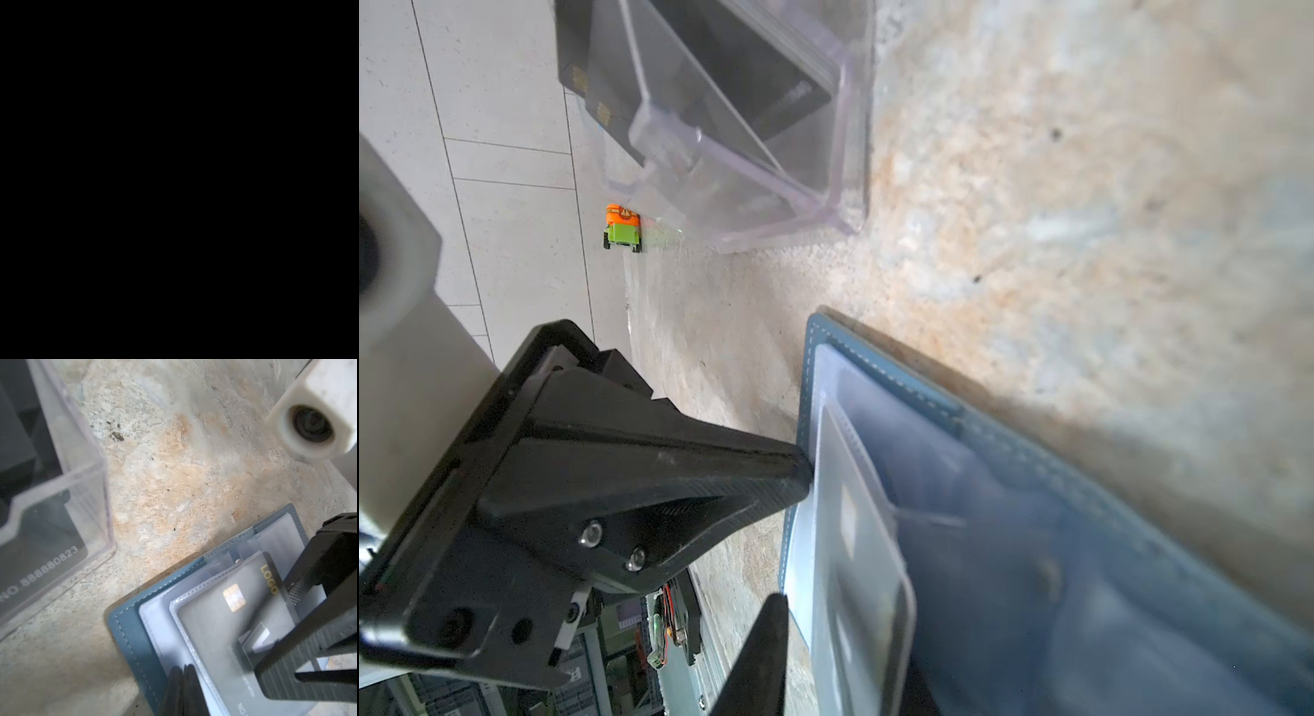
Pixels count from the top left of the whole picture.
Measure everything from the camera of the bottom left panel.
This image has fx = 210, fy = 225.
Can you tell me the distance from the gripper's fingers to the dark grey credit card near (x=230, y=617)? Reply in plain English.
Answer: My estimate: 0.034 meters.
